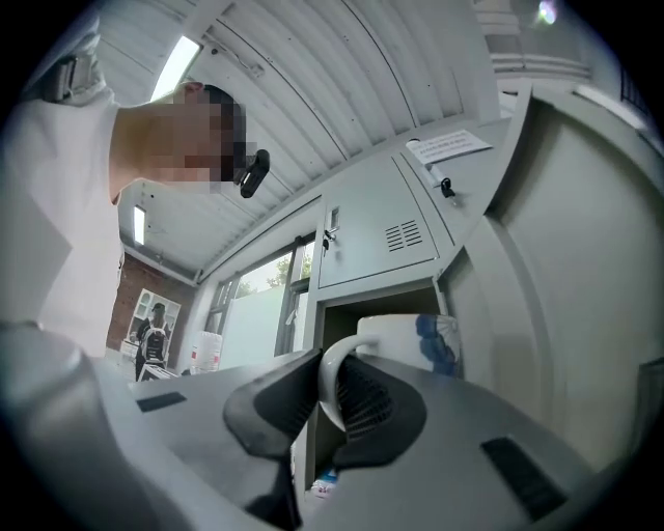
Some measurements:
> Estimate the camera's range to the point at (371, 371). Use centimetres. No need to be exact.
8 cm
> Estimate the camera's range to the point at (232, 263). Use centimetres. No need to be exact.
250 cm
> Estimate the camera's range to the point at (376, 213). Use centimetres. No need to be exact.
36 cm
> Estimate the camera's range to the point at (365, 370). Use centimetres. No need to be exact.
8 cm
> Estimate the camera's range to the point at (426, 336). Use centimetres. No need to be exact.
9 cm
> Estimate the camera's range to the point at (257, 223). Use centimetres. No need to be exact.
197 cm
